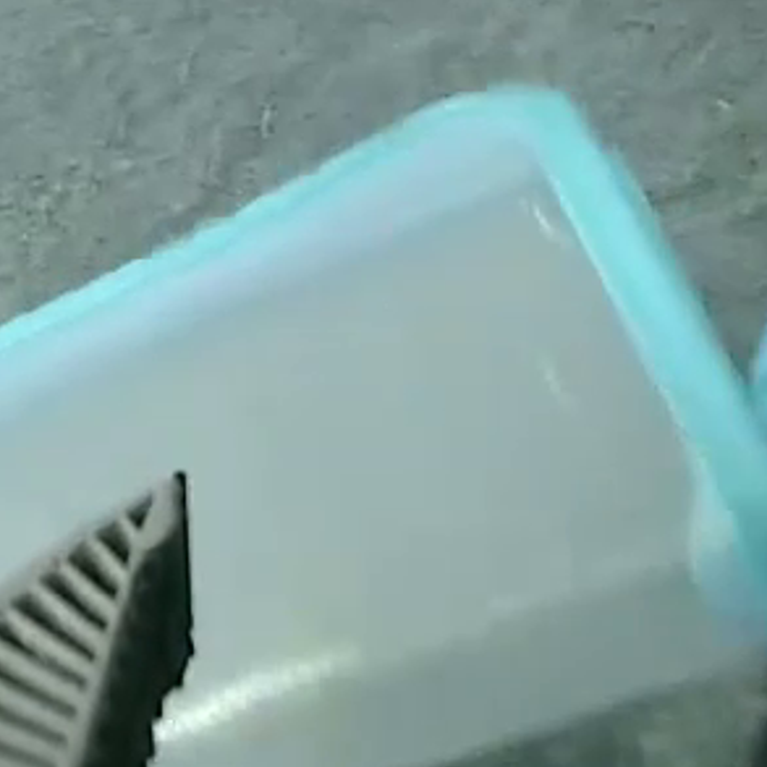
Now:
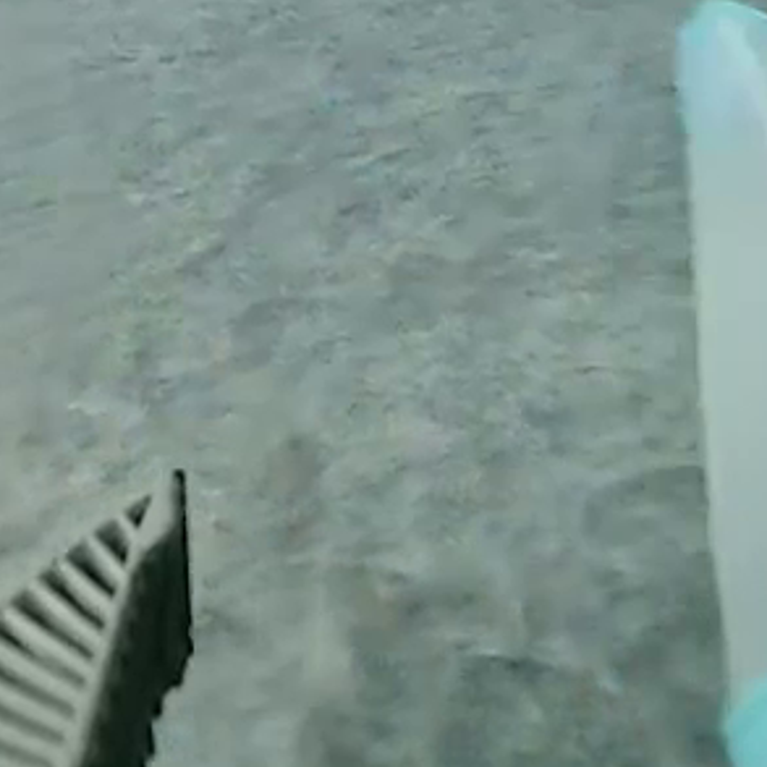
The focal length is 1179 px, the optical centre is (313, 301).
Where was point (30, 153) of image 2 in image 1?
[17, 131]
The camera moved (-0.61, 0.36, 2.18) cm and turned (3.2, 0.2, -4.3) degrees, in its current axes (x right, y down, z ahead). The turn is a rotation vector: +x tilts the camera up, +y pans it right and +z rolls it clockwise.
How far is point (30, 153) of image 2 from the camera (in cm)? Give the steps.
Match in image 1: (17, 131)
Lens distortion: small
Corrected for the turn = (17, 131) rotated by (-3.2, -0.2, 4.3) degrees = (26, 176)
Disparity in y = 176 - 153 = 23 px
Pixels from centre = 176 - 301 = -125 px
Depth = (focal length * move down - pixels from centre * move ahead) / disparity = (1179 * 0.36 - (-125) * 2.18) / 23 = (424.44 - (-272.5)) / 23 = 696.94 / 23 = 30.3 cm
